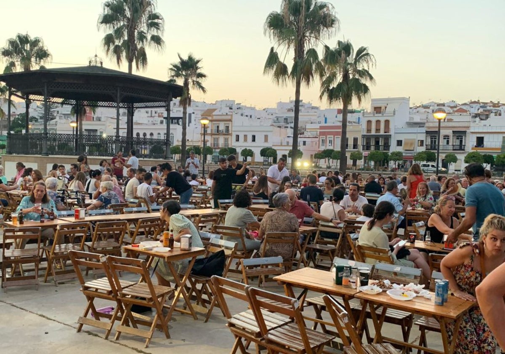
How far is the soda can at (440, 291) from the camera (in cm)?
376.2
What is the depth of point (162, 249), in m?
5.496
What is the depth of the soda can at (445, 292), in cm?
377.1
